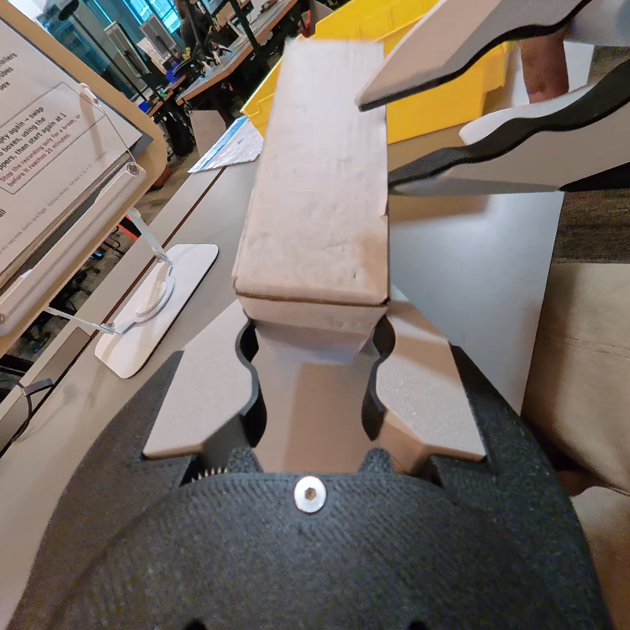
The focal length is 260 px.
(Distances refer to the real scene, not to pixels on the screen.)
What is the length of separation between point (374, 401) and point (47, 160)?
37.4 centimetres

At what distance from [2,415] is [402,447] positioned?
0.724m

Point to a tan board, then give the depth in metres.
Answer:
[155,152], 0.316 metres

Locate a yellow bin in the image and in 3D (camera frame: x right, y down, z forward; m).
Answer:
(426, 102), at (0.117, -0.224, 0.279)

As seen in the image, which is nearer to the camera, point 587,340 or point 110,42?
point 587,340

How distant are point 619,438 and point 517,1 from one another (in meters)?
0.252

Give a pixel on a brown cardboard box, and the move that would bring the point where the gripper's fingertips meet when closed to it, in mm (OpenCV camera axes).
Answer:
(586, 358), offset (217, 49, 58)

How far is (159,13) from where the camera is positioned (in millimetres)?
4412

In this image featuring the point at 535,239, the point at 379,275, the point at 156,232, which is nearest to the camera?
the point at 379,275

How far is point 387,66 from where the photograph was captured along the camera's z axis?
0.257ft

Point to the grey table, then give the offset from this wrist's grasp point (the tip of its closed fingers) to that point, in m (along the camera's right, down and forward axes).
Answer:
(470,273), offset (0.117, -0.017, 0.046)

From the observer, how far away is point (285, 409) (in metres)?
0.213

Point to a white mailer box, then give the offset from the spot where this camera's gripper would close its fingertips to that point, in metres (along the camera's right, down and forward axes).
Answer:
(317,190), offset (0.001, -0.030, -0.058)

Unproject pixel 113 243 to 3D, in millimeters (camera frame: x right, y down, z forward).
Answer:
(-2583, -913, 3381)

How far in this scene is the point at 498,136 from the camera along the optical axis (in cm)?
9.0

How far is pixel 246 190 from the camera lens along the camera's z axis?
474 millimetres

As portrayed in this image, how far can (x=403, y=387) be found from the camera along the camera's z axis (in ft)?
0.253

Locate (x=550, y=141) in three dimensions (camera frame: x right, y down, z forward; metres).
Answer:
(0.074, -0.055, 0.083)

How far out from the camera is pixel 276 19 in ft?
6.448

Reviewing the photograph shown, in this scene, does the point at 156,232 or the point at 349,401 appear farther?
the point at 156,232

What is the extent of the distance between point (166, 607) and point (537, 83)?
0.213m

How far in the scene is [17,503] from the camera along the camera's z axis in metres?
0.318
